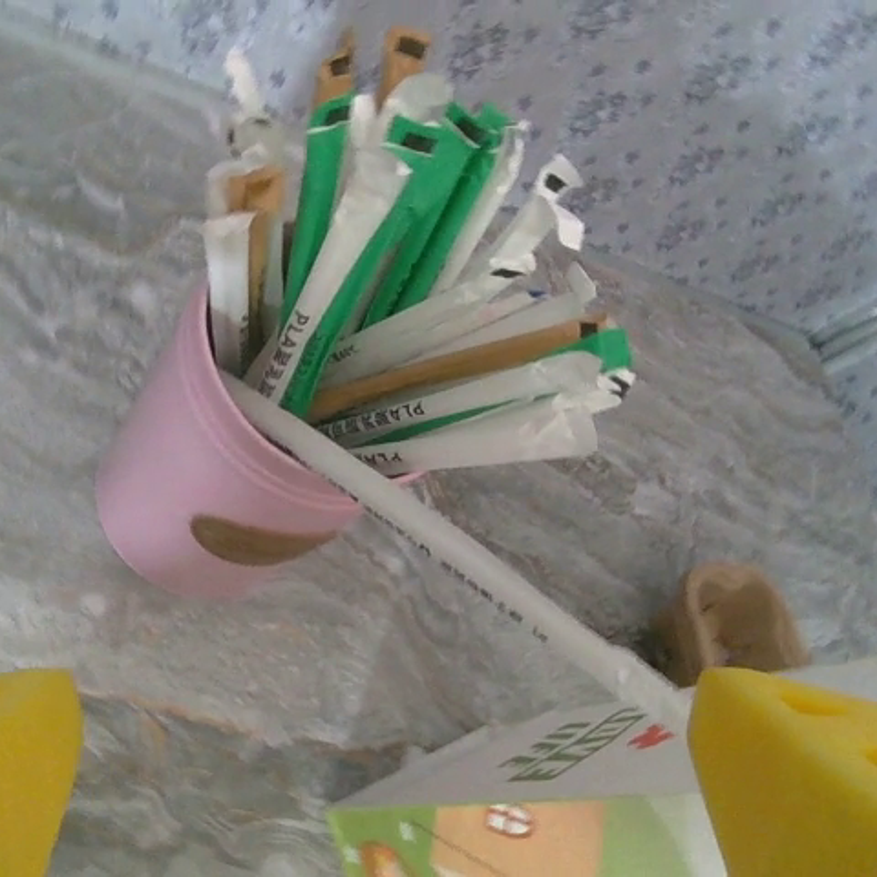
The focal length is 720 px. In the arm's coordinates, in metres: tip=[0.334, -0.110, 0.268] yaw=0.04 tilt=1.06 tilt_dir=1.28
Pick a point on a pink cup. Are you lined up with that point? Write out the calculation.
Pink cup: at (190, 496)
Spot straight below the gripper: (68, 803)
Gap right in the image ≈ 0.007 m
Gap up in the image ≈ 0.096 m
Image right, in the arm's axes = (cos(yaw), sin(yaw)) = (cos(0.04), sin(0.04)) = (0.999, 0.040)
Image up, in the arm's axes = (-sin(yaw), cos(yaw)) = (-0.040, 0.999)
Move = gap right × image right + gap up × image up = 0.007 × (0.999, 0.040) + 0.096 × (-0.040, 0.999) = (0.003, 0.096) m
New position = tip + move = (0.334, -0.110) + (0.003, 0.096) = (0.337, -0.014) m
Distance to move = √(0.003² + 0.096²) = 0.096 m
Lined up (within 0.02 m)? 0.096 ≥ 0.02, so no
